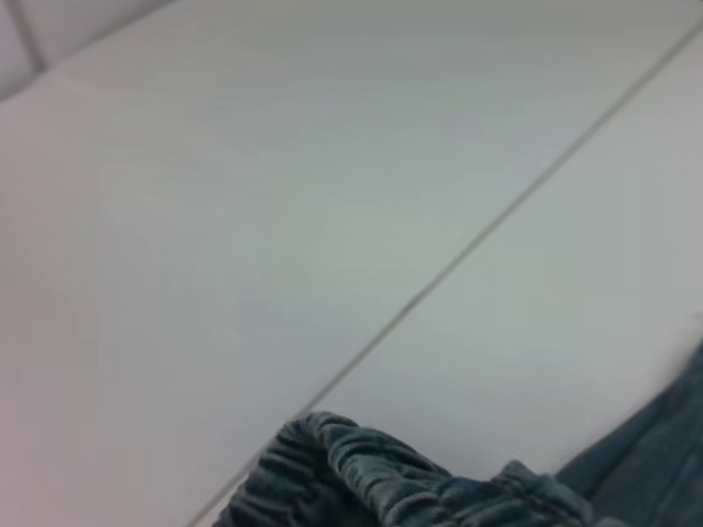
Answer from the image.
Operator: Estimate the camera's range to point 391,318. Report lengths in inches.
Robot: approx. 20.5 inches
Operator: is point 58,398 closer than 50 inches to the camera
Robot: yes
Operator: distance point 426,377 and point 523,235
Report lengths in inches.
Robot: approx. 5.8 inches
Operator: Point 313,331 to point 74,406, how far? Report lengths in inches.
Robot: approx. 6.5 inches
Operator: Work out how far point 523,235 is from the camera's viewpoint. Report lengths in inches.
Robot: approx. 22.2 inches
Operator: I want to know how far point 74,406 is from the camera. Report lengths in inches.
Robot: approx. 19.9 inches
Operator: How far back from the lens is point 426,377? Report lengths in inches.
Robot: approx. 18.8 inches
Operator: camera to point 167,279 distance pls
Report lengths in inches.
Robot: approx. 23.3 inches
